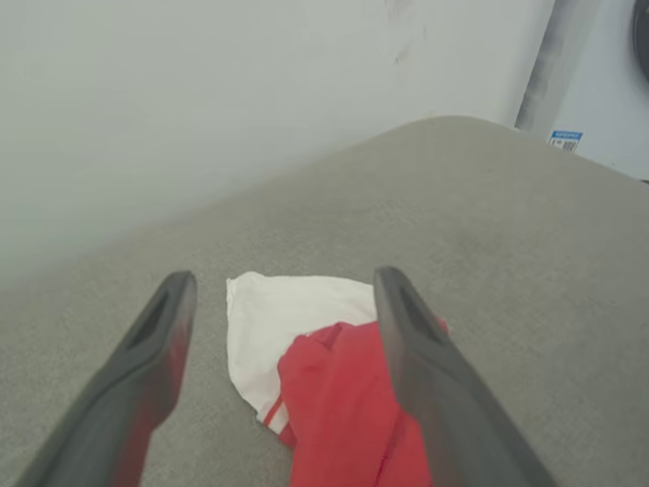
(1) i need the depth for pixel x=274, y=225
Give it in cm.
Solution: 41.9
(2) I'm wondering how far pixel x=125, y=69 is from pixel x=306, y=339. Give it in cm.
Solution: 37.0
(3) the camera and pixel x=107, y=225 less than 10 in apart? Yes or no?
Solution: No
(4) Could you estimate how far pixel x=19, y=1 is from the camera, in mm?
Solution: 385
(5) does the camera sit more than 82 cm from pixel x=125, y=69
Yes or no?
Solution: No
